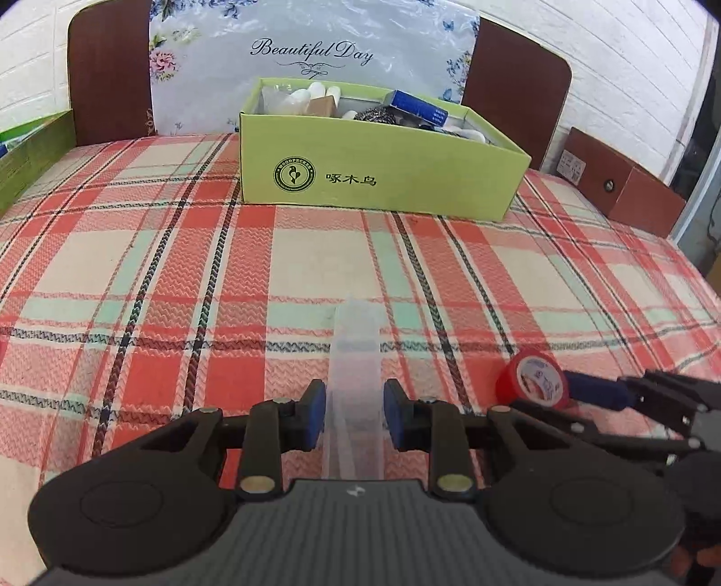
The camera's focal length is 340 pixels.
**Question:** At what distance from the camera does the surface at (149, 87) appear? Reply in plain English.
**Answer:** The z-distance from the camera to the surface at (149, 87) is 347 mm.

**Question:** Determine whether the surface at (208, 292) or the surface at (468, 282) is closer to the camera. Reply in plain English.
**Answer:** Comparing the surface at (208, 292) and the surface at (468, 282), the smaller distance from the camera belongs to the surface at (208, 292).

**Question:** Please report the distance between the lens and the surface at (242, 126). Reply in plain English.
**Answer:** The camera sees the surface at (242, 126) at a depth of 227 mm.

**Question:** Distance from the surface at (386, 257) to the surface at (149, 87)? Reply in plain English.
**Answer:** The estimated distance from the surface at (386, 257) to the surface at (149, 87) is 445 mm.

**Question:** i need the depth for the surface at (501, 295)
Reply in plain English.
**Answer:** In this image, the depth of the surface at (501, 295) is roughly 256 mm.

